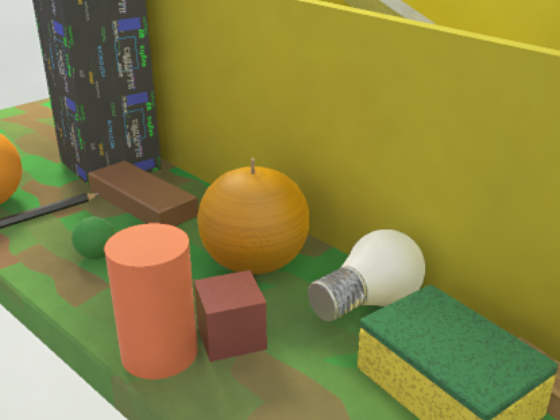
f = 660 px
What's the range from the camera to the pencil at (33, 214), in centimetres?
51.6 cm.
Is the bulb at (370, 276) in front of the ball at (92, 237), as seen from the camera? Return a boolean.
True
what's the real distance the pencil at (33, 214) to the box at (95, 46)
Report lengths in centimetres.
13.8 cm.
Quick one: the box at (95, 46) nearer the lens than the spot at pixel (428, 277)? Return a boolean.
False
